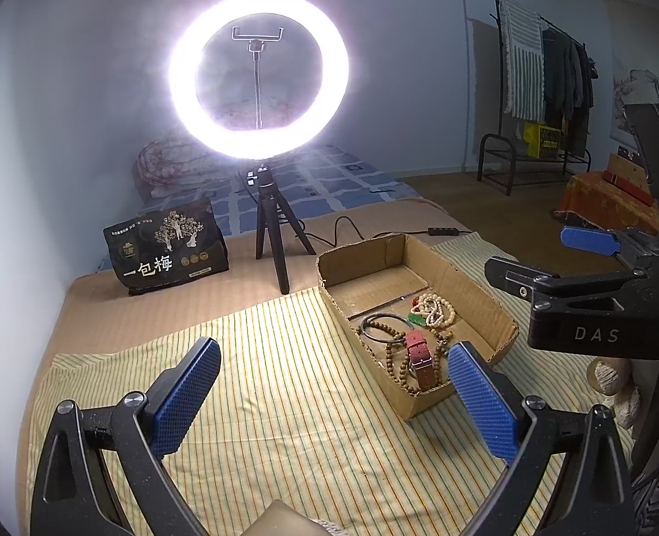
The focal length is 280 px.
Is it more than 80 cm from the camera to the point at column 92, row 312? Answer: nope
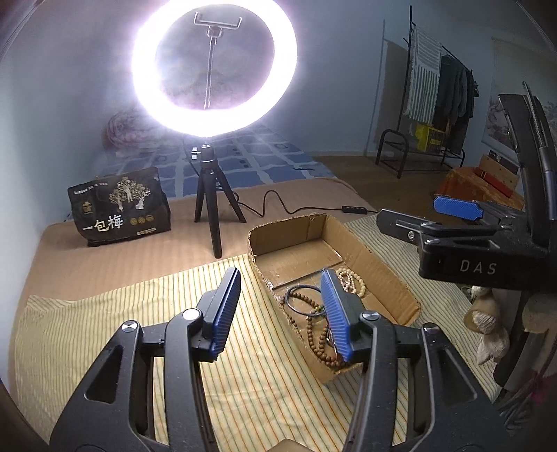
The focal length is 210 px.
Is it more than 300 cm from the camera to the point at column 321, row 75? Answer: nope
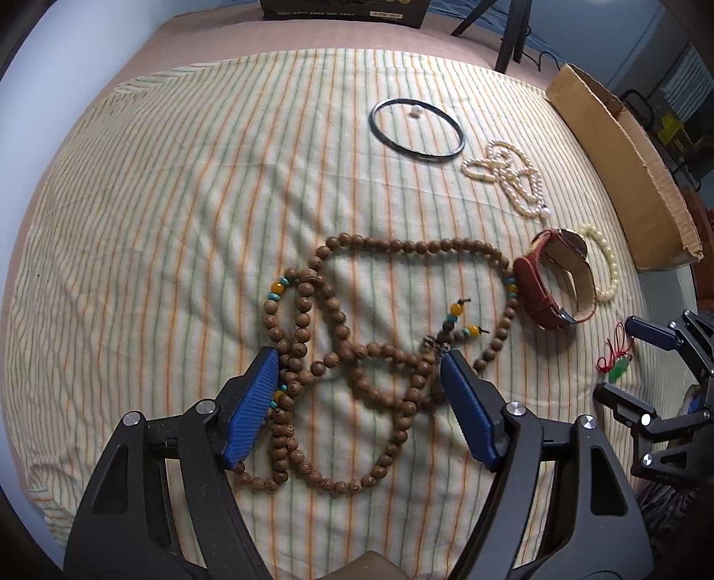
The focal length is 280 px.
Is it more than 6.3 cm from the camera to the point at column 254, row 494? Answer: yep
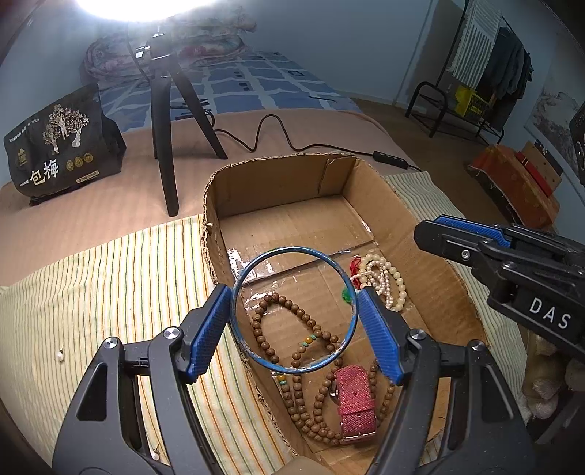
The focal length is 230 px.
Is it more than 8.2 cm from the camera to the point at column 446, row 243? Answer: yep
